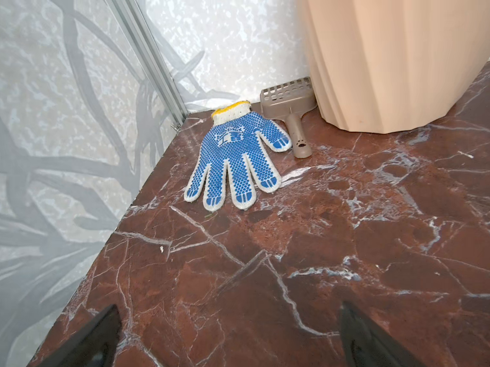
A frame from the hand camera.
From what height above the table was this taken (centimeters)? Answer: 20
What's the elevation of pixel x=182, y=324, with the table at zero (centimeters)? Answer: 0
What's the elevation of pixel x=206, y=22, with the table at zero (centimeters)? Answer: 13
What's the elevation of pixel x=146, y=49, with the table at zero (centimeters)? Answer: 13
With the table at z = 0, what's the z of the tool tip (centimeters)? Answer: 10
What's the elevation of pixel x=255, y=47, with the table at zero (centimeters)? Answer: 7
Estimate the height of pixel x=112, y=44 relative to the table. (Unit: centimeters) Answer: 16
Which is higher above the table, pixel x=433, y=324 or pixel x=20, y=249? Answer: pixel x=20, y=249
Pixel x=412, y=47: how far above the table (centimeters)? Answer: 10
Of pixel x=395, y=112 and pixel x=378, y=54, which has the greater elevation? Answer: pixel x=378, y=54
